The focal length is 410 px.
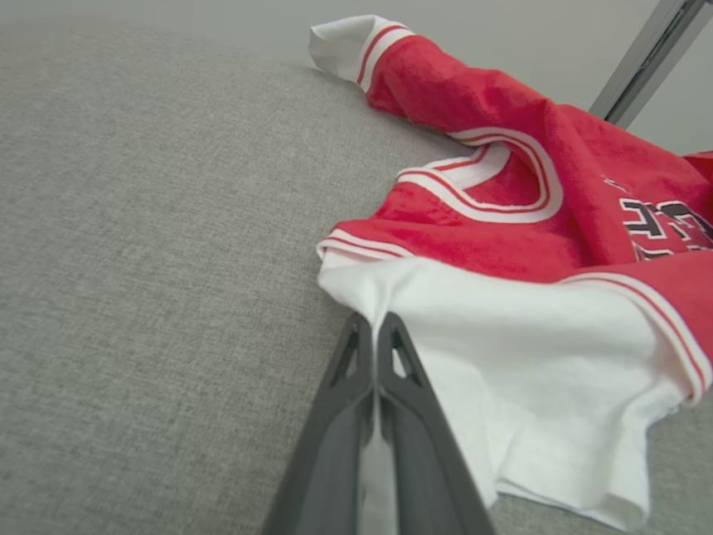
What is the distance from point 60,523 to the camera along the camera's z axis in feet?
0.296

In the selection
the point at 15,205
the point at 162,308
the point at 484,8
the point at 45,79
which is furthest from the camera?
the point at 484,8

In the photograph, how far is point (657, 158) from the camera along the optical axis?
0.927 ft

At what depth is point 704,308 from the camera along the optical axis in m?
0.129

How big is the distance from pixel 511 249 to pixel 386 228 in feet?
0.187

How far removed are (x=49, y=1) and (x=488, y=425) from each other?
83.9 cm

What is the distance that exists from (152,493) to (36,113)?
18.6 cm

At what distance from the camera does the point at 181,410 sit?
11.1 centimetres

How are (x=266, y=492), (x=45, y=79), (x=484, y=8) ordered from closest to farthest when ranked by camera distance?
(x=266, y=492), (x=45, y=79), (x=484, y=8)

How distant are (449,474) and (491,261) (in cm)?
12.4

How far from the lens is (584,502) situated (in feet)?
0.362

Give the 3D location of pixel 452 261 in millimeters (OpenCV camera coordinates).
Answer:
(39, -2, 164)

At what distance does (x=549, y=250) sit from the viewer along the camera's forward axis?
0.178 metres

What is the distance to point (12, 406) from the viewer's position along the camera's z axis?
0.345 feet

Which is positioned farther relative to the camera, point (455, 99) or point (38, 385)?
point (455, 99)

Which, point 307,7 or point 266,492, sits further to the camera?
point 307,7

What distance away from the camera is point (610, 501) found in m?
0.108

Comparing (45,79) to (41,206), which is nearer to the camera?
(41,206)

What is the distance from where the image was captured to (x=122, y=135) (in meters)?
0.193

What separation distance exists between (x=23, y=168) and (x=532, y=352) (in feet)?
0.660

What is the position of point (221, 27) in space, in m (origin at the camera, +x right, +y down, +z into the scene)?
(-0.190, -0.340, 0.610)

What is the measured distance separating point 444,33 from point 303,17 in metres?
0.194

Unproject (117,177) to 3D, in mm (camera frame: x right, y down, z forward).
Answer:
(-95, -36, 171)
